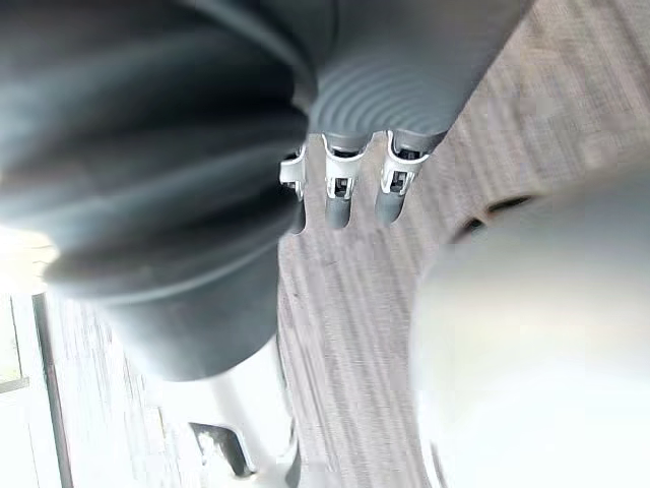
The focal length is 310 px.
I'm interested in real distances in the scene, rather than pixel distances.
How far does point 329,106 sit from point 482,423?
0.124 m

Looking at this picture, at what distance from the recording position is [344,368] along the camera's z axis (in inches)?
24.72

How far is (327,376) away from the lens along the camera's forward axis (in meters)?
0.652

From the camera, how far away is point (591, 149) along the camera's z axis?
409mm

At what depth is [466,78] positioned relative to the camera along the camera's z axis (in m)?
0.079

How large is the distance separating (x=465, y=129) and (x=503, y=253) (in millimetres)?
474

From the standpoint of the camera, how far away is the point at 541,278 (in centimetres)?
11.4

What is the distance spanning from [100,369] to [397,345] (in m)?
1.358

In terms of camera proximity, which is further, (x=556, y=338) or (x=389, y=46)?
(x=556, y=338)

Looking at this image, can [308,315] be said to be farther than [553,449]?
Yes

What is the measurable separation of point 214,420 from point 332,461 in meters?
0.709

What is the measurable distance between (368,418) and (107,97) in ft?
2.192

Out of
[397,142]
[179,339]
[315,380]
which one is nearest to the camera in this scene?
[179,339]

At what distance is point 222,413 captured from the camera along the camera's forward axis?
0.220 ft

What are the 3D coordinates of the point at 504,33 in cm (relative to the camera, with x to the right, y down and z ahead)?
(4.2, -5.0, 6.9)

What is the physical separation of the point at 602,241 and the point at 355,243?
50.4 centimetres

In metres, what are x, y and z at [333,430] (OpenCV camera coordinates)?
(0.033, 0.370, 0.647)

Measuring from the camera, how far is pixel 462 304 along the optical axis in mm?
106

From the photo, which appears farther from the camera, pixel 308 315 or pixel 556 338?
pixel 308 315

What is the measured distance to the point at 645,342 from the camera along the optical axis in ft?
0.279

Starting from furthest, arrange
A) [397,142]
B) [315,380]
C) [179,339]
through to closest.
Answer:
[315,380]
[397,142]
[179,339]

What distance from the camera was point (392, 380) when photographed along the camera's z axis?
0.571 metres

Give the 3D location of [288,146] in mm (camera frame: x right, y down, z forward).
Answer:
(-6, -22, 62)
